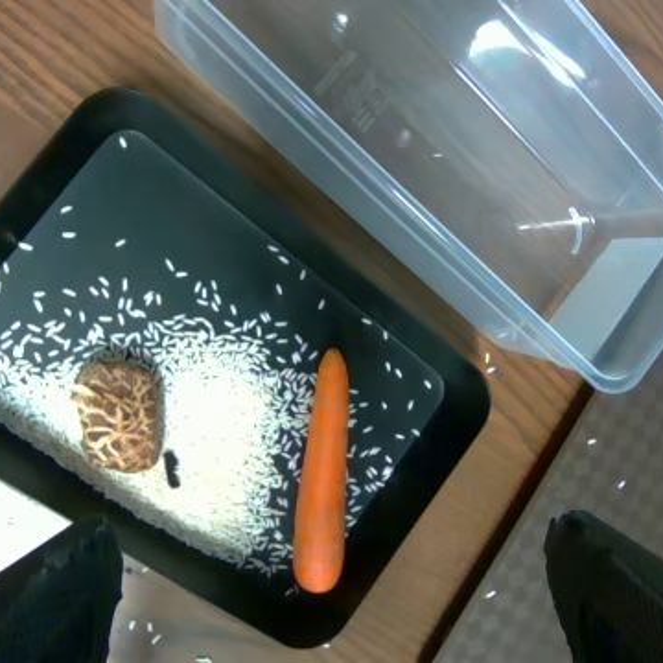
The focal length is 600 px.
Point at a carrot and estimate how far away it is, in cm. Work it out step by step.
Pixel: (321, 505)
Edge pixels: (318, 592), (325, 356)
Span in the image = sqrt((325 - 318)^2 + (592 - 356)^2) = 236 px
Physical span ≈ 13.5 cm
Distance from the camera = focal length * physical span / span in the image = 600 * 13.5 / 236 = 34.3 cm
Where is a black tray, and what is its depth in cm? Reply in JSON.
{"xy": [301, 617], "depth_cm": 35.2}
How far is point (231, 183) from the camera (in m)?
0.33
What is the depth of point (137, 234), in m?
0.32
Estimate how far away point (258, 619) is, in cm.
33.9
